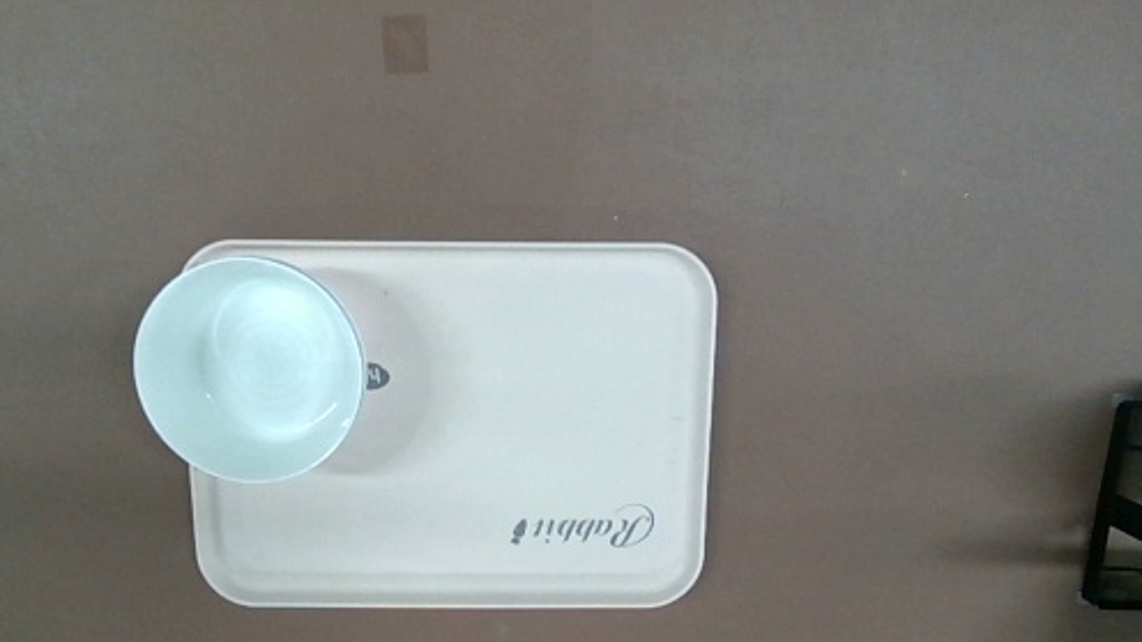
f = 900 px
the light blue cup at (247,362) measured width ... 0.119 metres
